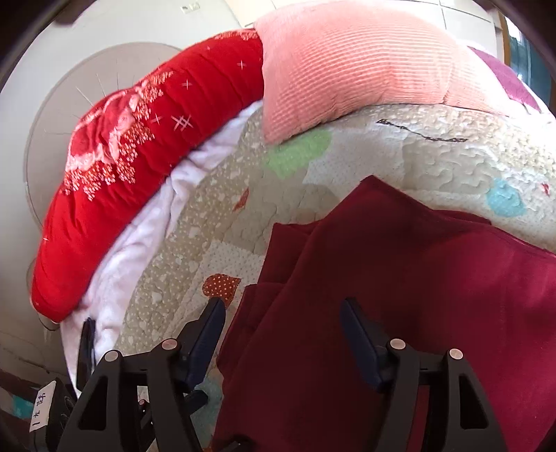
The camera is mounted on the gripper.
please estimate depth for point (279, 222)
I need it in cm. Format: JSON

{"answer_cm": 21.2}

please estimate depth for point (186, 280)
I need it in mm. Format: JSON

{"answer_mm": 227}

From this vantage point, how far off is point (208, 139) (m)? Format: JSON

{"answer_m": 0.396}

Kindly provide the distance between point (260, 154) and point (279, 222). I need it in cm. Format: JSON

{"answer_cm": 12.3}

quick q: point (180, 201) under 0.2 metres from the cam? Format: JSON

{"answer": false}

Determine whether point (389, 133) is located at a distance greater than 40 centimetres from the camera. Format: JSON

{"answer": false}

